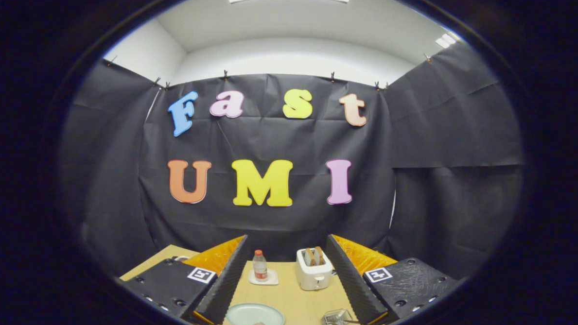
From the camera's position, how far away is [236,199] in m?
0.845

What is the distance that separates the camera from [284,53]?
3.317 feet

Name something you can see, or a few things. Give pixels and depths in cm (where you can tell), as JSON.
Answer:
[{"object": "wooden table", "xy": [305, 301]}, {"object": "white toaster", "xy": [314, 275], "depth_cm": 41.6}, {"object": "small bottle", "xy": [259, 265], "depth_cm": 48.6}, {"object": "small wire cutlery holder", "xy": [336, 319]}, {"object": "pale green plate", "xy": [255, 315]}]

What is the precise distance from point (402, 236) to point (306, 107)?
45.49 inches

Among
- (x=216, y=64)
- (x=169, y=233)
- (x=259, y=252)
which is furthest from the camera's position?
(x=216, y=64)

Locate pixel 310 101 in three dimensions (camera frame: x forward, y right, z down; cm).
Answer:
(95.9, 14.0, -46.7)

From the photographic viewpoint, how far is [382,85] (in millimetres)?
999

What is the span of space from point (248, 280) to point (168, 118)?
127.4 cm

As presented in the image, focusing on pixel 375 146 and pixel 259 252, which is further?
pixel 375 146

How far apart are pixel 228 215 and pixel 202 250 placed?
371 mm

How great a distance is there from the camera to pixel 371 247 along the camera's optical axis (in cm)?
80.9

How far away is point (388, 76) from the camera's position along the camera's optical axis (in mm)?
1016

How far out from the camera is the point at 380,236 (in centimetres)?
81.5

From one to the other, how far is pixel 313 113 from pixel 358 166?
0.474 meters

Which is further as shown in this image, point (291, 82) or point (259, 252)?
point (291, 82)

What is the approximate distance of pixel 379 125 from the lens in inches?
36.71

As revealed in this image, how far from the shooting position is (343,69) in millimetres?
1015

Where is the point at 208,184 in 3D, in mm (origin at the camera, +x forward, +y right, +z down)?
(837, -477, 145)
